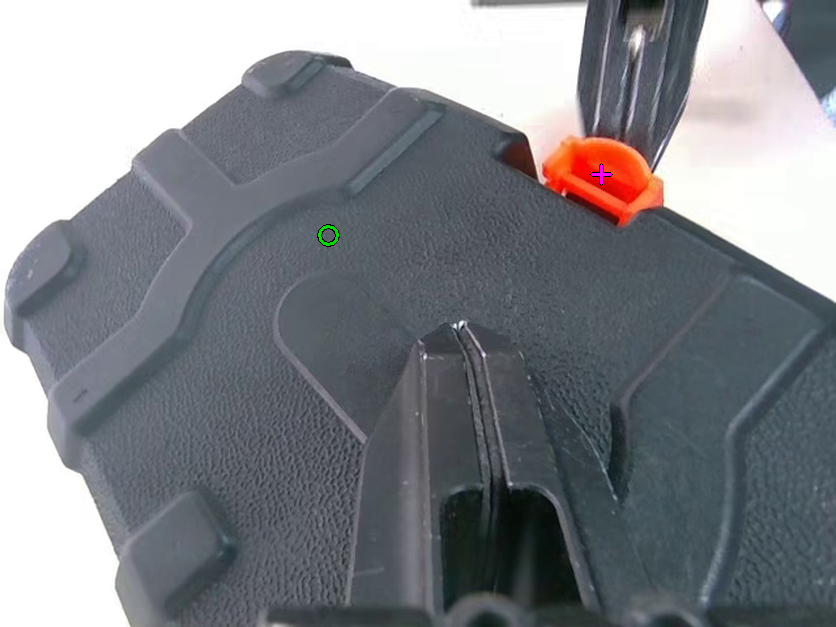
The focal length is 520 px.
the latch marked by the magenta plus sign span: 2.9 cm
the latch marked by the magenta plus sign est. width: 1.7 cm
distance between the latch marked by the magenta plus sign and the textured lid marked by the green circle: 7.2 cm
